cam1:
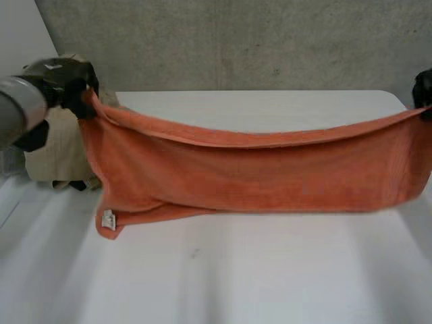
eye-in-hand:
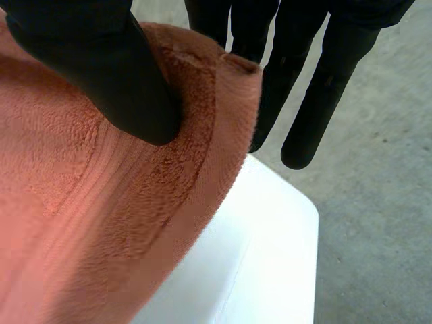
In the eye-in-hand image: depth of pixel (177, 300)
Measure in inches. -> 11.9 inches
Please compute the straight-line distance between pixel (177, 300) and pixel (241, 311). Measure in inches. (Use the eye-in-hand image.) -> 3.3 inches
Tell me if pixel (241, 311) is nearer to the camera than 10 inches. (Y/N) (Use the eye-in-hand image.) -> N
